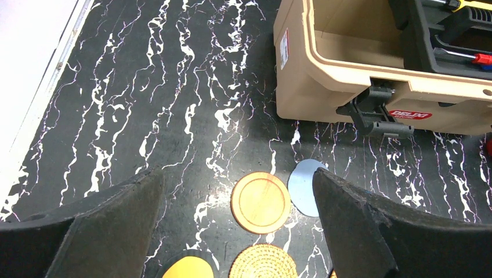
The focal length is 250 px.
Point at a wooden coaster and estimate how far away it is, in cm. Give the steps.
Pixel: (261, 202)
Endpoints: (250, 173), (270, 232)
Size in pixels = sqrt((270 - 250)**2 + (232 - 173)**2) = 62 px
Real size ~ 8.9 cm
Depth = focal length * real size / size in pixels = 250 * 8.9 / 62 = 35.9 cm
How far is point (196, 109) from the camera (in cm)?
40.4
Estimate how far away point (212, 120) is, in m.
0.40
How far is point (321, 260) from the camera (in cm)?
36.3
